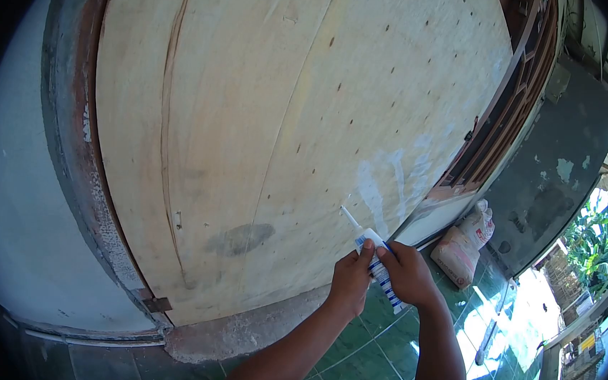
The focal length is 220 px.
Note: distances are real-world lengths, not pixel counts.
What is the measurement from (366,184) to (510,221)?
8.029 ft

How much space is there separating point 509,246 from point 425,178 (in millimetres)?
2255

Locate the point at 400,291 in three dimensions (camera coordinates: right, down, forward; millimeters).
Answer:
(154, 164, 305)

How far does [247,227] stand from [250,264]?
130 mm

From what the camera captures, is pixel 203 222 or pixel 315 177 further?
pixel 315 177

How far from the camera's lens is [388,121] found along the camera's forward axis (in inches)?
12.06

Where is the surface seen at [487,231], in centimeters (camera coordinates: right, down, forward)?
(159.9, 36.4, 140.8)

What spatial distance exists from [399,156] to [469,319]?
142.7 cm

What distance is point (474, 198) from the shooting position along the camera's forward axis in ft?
5.100

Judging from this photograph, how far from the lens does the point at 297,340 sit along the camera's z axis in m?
0.290

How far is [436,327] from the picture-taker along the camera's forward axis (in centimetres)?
25.3

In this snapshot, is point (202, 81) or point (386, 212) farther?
point (386, 212)

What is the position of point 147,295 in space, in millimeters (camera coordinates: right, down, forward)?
(-327, 215, 334)

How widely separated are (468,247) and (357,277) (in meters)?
1.599

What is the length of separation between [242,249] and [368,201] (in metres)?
0.282

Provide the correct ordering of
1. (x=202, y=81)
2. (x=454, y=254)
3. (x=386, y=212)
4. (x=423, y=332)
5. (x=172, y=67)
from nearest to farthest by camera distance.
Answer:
(x=172, y=67) < (x=202, y=81) < (x=423, y=332) < (x=386, y=212) < (x=454, y=254)

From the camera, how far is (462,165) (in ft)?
2.500

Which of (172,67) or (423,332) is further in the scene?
(423,332)

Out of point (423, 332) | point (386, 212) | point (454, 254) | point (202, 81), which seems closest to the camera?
point (202, 81)

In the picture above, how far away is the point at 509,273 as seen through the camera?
1.551 m

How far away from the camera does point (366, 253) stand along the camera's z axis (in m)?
0.364

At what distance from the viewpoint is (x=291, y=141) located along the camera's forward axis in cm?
25.4

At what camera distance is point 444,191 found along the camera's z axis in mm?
860
